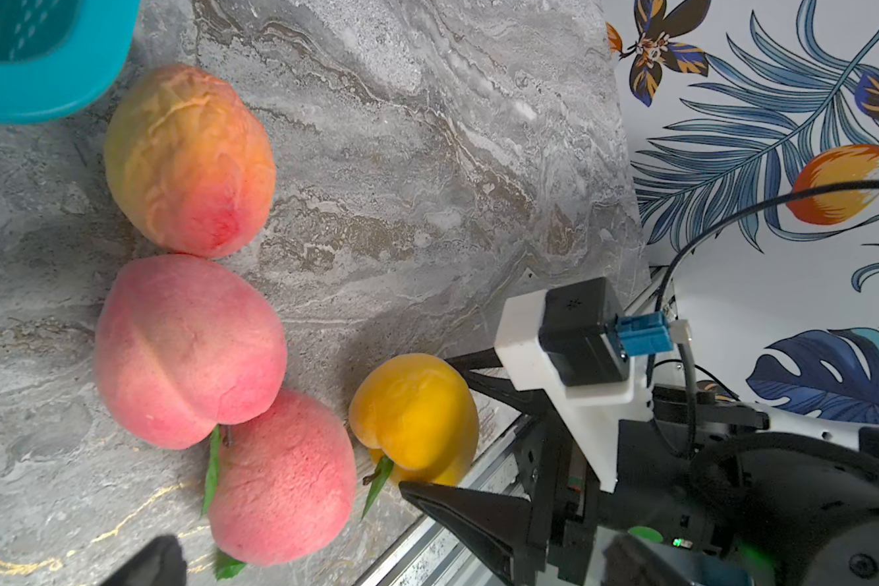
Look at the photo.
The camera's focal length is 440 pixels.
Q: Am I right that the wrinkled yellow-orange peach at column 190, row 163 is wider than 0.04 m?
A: yes
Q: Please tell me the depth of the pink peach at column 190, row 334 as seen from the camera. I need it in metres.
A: 0.163 m
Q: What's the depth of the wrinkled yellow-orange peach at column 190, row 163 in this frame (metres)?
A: 0.168 m
